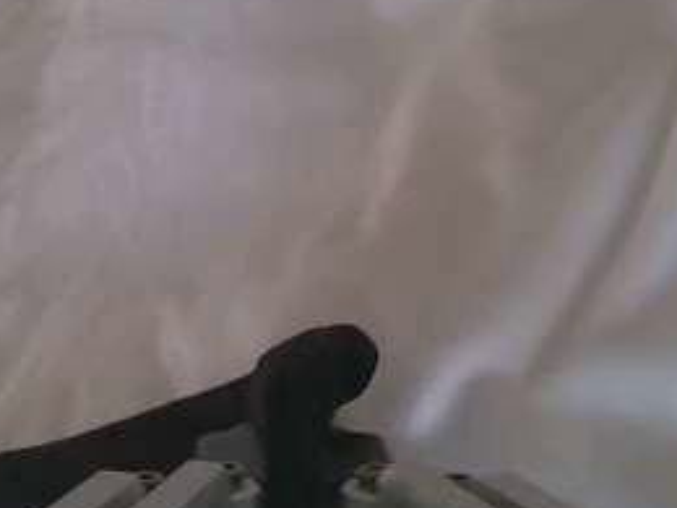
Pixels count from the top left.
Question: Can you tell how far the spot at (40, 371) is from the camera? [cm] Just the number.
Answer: 32.5

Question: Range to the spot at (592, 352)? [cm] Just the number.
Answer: 20.9

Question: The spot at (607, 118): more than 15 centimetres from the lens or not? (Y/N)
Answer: Y

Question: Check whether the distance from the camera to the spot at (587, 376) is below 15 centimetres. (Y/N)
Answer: N

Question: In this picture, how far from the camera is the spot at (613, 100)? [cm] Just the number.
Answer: 24.7

